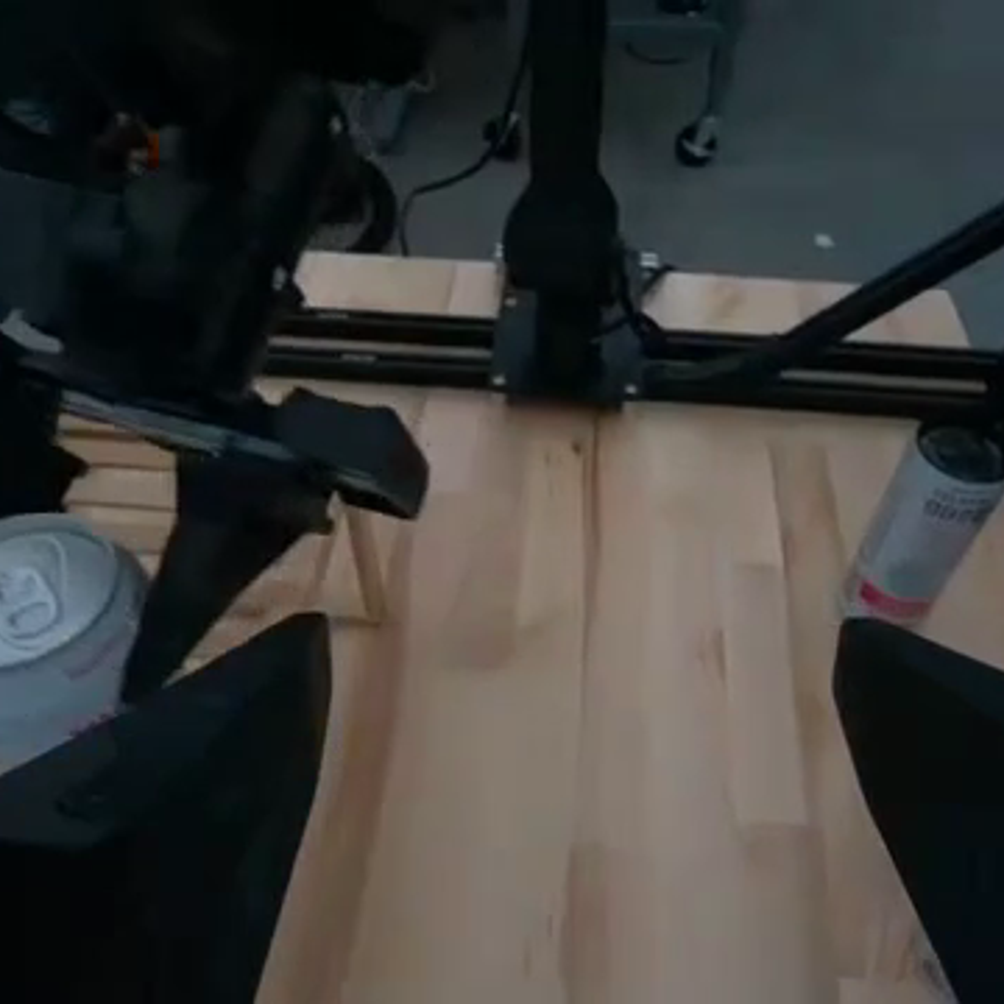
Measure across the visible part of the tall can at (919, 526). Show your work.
Actual size ≈ 5.4 cm
Edges: (878, 506), (965, 549)
Size in the image = √((965 − 878)² + (549 − 506)²) = 97 px
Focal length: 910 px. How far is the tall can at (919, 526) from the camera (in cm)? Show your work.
Distance from the camera = focal length × actual size / size in the image = 910 × 5.4 / 97 = 50.7 cm
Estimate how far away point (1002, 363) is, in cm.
72.4
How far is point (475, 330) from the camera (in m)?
0.797
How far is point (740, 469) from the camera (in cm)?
71.0
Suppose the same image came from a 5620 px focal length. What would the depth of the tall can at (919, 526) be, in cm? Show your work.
Distance from the camera = focal length × actual size / size in the image = 5620 × 5.4 / 97 = 312.9 cm
